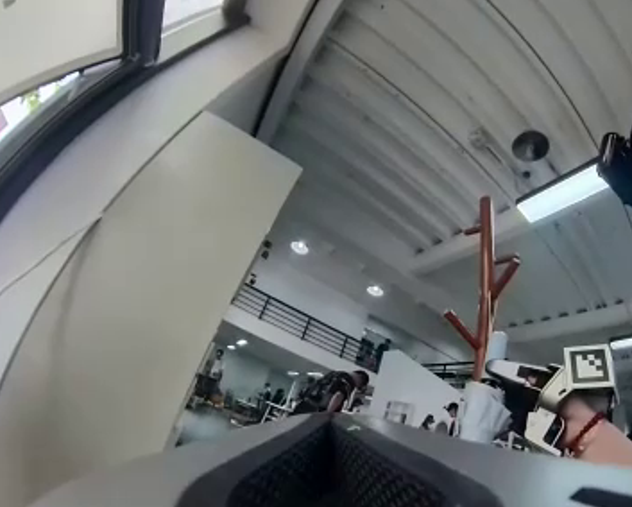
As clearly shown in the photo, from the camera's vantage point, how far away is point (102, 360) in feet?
1.670

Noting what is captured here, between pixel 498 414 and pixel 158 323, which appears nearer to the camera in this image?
pixel 498 414

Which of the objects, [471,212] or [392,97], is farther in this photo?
[471,212]

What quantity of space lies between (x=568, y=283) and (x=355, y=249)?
7.600 feet

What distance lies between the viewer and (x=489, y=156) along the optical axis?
1644mm

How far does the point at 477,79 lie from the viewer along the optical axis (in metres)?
1.313

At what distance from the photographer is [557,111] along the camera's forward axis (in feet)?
3.952

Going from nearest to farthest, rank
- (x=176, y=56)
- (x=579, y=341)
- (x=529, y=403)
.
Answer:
(x=529, y=403), (x=176, y=56), (x=579, y=341)

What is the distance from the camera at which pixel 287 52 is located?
4.626 feet

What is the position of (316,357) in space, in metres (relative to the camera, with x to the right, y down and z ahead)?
(-0.013, 2.524, 6.254)

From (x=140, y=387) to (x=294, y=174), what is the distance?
802 millimetres

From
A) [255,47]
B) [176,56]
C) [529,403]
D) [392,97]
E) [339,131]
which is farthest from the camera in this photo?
[339,131]

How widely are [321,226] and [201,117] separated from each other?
1.710 meters

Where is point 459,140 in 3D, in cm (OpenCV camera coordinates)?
(95.7, -78.8, 165.9)

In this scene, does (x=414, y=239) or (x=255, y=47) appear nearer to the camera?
(x=255, y=47)

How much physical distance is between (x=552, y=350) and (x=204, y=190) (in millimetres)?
4549

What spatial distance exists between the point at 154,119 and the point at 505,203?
228.5cm

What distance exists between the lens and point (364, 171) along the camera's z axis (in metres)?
2.198

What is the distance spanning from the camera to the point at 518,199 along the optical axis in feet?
4.722

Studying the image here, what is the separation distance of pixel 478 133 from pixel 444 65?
1.623 ft

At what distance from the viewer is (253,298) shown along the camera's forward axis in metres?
6.877

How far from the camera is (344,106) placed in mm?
1799

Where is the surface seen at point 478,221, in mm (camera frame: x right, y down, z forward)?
(1394, -304, 2115)
